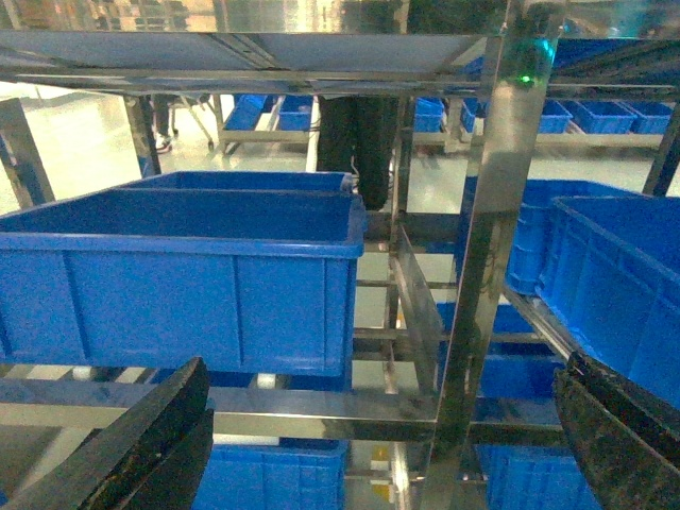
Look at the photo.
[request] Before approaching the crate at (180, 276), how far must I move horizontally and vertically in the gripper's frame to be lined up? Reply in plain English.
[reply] Move 194 mm left and 182 mm down.
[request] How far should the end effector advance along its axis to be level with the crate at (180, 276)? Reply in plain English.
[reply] Approximately 329 mm.
